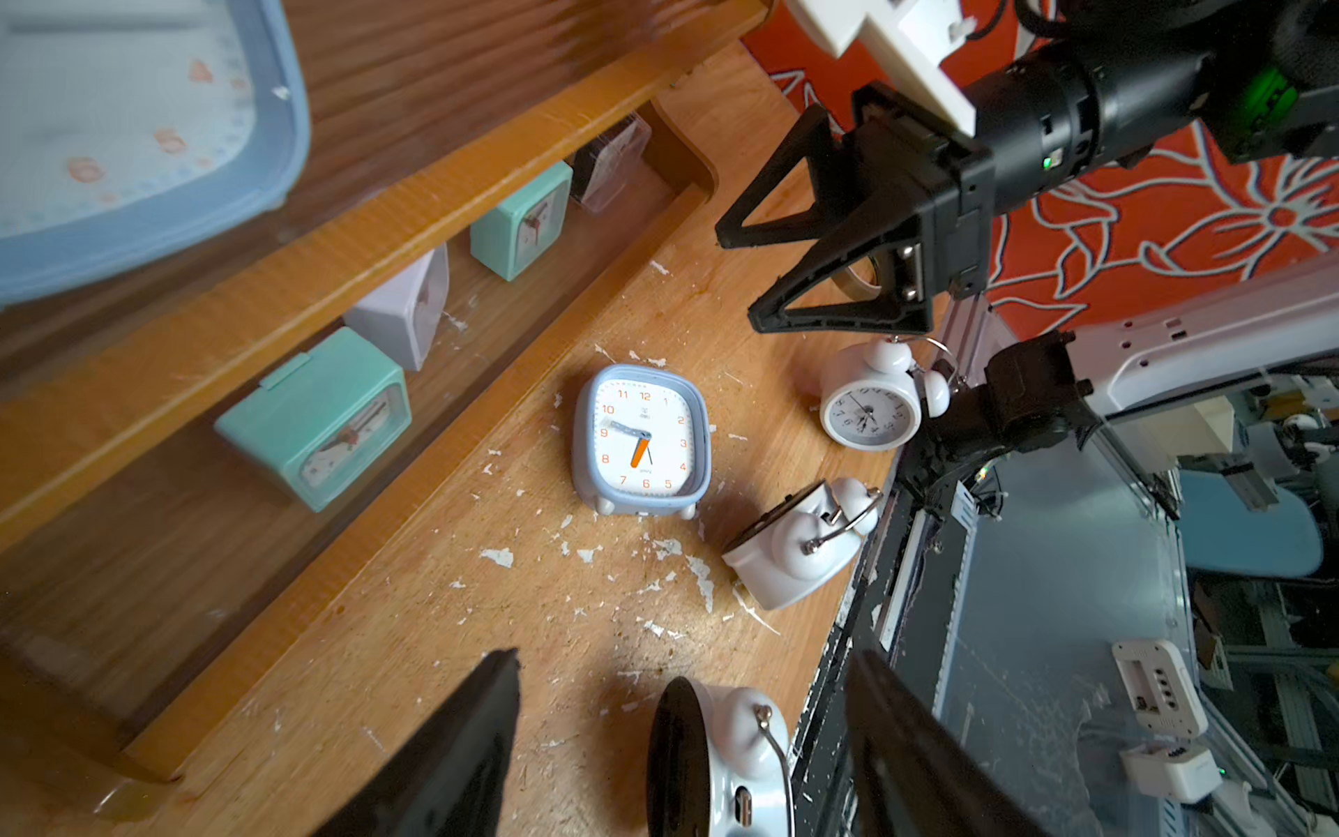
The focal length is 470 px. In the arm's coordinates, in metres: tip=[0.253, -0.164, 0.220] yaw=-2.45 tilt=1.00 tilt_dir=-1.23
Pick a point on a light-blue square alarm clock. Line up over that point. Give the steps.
Light-blue square alarm clock: pixel (323, 416)
Going straight down, the gripper lands at: (503, 653)
Offset right in the picture ≈ -0.096 m
Offset up in the picture ≈ 0.082 m
Picture right, in the arm's axes = (cos(yaw), sin(yaw)) = (cos(-2.45), sin(-2.45)) = (-0.770, -0.638)
Picture up, in the arm's axes = (-sin(yaw), cos(yaw)) = (0.638, -0.770)
Move = offset right × picture right + offset up × picture up = -0.096 × (-0.770, -0.638) + 0.082 × (0.638, -0.770) = (0.126, -0.002) m
New position = tip + move = (0.253, -0.164) + (0.126, -0.002) = (0.379, -0.166) m
Length of the move = √(0.126² + (-0.002)²) = 0.126 m
Already lined up (within 0.02 m)? 0.126 ≥ 0.02, so no
